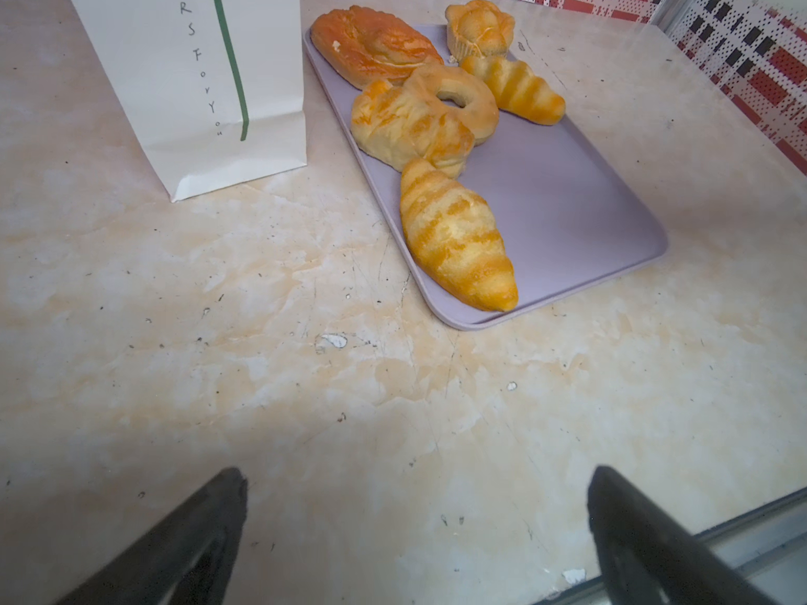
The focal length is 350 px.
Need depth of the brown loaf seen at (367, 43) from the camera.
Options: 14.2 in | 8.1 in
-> 14.2 in
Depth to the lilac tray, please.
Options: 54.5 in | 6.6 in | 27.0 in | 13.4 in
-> 13.4 in
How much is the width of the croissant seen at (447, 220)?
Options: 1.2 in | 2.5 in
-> 2.5 in
